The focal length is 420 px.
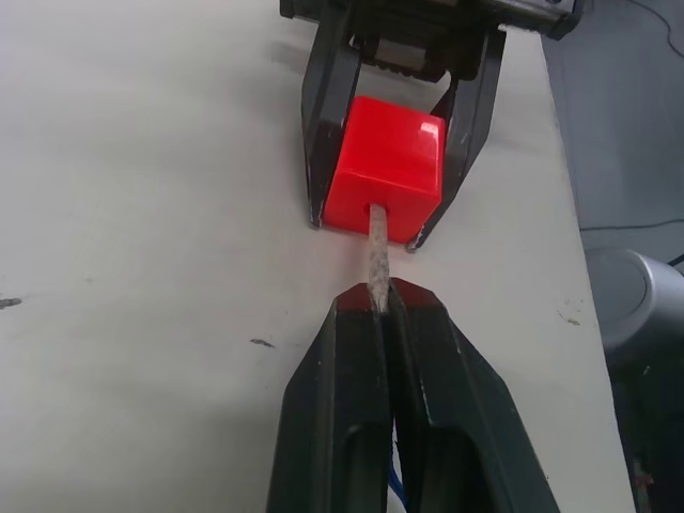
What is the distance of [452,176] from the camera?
0.415 ft

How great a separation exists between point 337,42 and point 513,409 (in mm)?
112

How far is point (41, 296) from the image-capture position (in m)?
0.11

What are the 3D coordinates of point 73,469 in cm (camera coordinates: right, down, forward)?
(-5.8, 4.6, 9.0)

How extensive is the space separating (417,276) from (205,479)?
0.08m

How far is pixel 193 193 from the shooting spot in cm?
13.3

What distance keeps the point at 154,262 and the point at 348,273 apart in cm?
5.6

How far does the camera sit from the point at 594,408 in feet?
0.41

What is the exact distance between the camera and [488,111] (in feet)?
0.44

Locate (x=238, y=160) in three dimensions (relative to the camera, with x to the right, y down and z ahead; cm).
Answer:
(-3.5, -3.2, 14.2)

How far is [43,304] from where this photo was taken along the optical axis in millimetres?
107

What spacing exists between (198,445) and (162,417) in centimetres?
1.1

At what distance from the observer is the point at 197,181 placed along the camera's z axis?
0.445 ft

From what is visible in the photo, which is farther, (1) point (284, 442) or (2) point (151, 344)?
(2) point (151, 344)

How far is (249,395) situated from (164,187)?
2.81 inches

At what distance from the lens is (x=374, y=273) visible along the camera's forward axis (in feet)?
0.34

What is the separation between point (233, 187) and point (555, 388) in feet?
0.39

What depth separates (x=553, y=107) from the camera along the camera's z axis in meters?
0.20

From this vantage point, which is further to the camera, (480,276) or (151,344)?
(480,276)

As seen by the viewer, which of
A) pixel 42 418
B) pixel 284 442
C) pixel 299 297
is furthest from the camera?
pixel 299 297

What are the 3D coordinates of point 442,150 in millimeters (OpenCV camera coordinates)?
(30, -31, 123)

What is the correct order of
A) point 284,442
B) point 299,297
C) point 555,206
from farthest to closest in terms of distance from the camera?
point 555,206, point 299,297, point 284,442

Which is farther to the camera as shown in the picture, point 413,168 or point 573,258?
point 573,258
